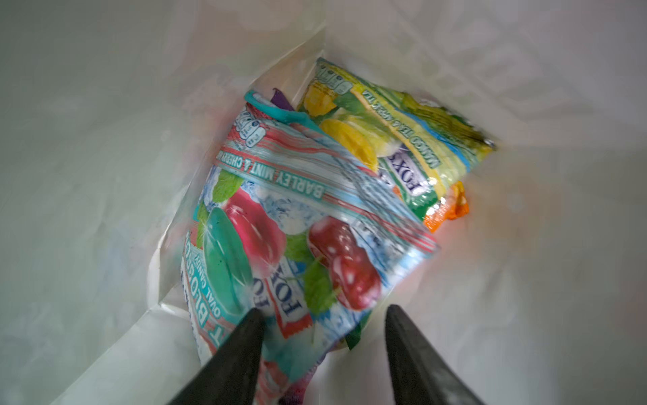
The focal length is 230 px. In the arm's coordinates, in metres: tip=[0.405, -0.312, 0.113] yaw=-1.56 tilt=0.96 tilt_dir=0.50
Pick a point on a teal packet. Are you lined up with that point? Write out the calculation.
Teal packet: at (297, 217)
Going straight down, the gripper lands at: (321, 322)
Error right in the image ≈ -0.001 m
Error up in the image ≈ 0.039 m
Image right, in the arm's axes = (cos(yaw), sin(yaw)) = (cos(-1.56), sin(-1.56)) = (0.011, -1.000)
Image up, in the arm's axes = (-sin(yaw), cos(yaw)) = (1.000, 0.011)
Move = error right · image right + error up · image up = -0.001 · (0.011, -1.000) + 0.039 · (1.000, 0.011) = (0.039, 0.001) m
New position = tip + move = (0.405, -0.312) + (0.039, 0.001) = (0.444, -0.311) m
Length of the move = √(0.039² + 0.001²) = 0.039 m
Lined up (within 0.02 m)? 0.039 ≥ 0.02, so no
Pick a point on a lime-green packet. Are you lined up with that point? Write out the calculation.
Lime-green packet: at (403, 140)
Going straight down, the gripper lands at: (321, 322)
Error right in the image ≈ 0.037 m
Error up in the image ≈ 0.083 m
Image right, in the arm's axes = (cos(yaw), sin(yaw)) = (cos(-1.56), sin(-1.56)) = (0.011, -1.000)
Image up, in the arm's axes = (-sin(yaw), cos(yaw)) = (1.000, 0.011)
Move = error right · image right + error up · image up = 0.037 · (0.011, -1.000) + 0.083 · (1.000, 0.011) = (0.083, -0.036) m
New position = tip + move = (0.405, -0.312) + (0.083, -0.036) = (0.488, -0.348) m
Length of the move = √(0.083² + (-0.036)²) = 0.090 m
Lined up (within 0.02 m)? 0.090 ≥ 0.02, so no
